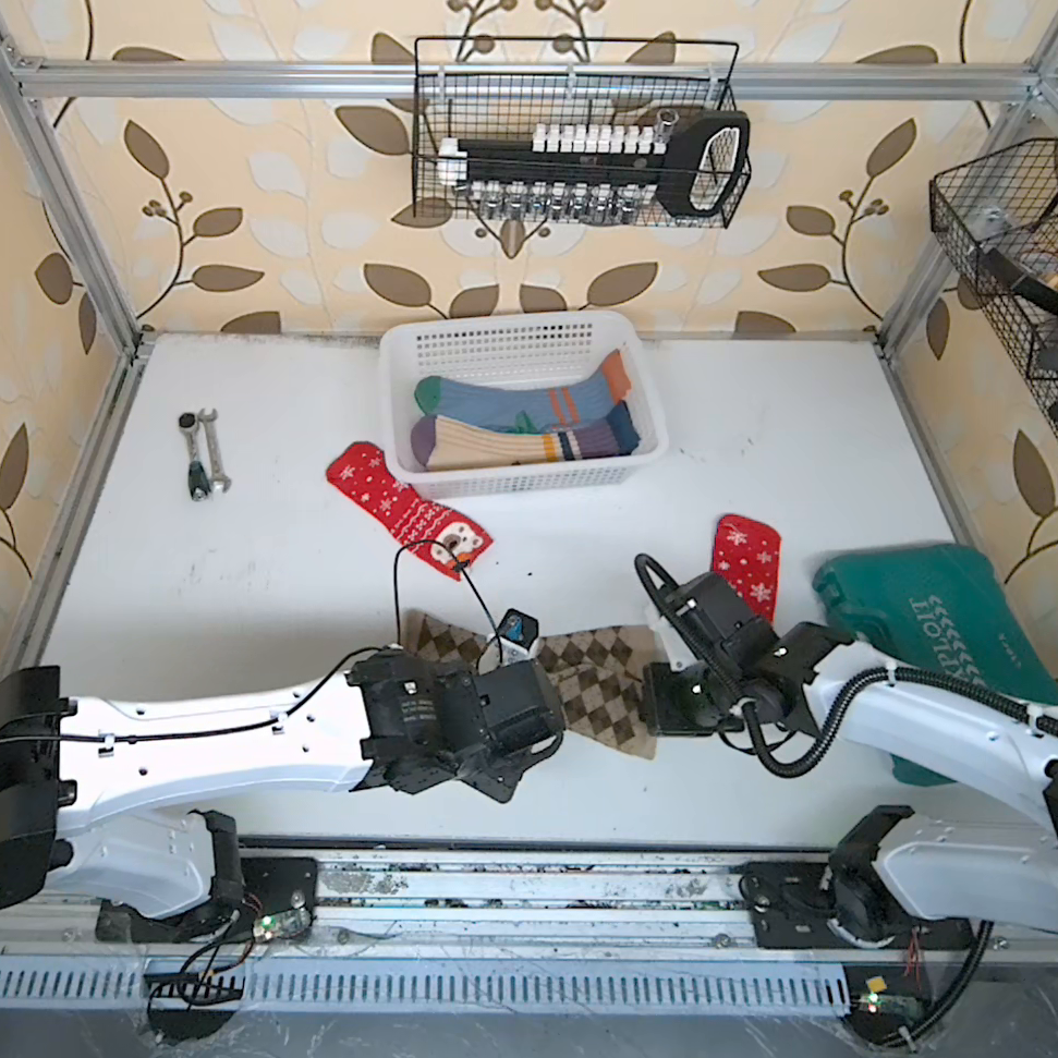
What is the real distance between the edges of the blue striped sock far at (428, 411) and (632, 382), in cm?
28.2
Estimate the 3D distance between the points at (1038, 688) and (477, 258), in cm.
83.6
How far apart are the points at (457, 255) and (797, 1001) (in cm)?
92.3
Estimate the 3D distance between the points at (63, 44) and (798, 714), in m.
1.021
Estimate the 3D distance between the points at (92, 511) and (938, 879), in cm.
96.8
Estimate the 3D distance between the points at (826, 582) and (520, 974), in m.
0.524
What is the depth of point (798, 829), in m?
0.800
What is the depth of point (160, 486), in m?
1.055
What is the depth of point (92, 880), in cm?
53.3
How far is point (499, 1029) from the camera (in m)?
0.690
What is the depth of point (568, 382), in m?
1.138
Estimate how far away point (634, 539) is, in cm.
101.2
